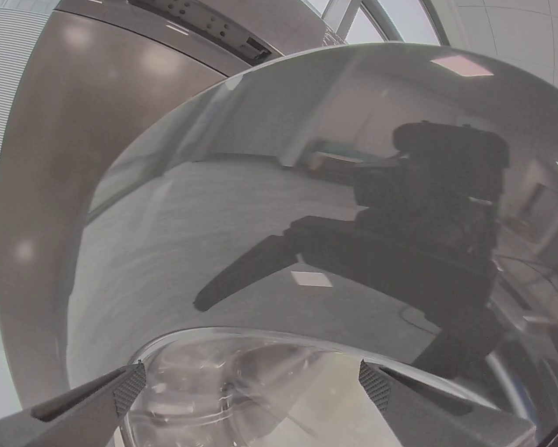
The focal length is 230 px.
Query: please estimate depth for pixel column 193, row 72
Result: It's roughly 5.9 in from the lens.
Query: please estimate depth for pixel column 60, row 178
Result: It's roughly 4.7 in from the lens.
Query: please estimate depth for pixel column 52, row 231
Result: It's roughly 4.9 in from the lens.
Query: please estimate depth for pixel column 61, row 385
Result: It's roughly 4.7 in from the lens.
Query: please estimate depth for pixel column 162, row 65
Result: It's roughly 5.4 in from the lens.
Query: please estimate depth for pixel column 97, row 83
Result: It's roughly 4.5 in from the lens.
